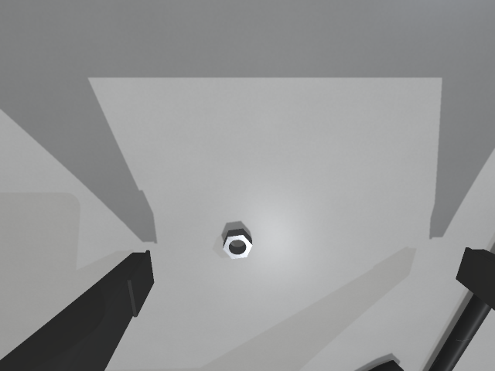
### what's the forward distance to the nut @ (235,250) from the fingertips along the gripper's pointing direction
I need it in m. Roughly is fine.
0.01 m

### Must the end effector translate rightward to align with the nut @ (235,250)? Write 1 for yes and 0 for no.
0

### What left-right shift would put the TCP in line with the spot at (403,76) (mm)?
right by 29 mm

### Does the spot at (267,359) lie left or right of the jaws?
left

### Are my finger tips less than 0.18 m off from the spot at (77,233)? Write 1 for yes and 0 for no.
1

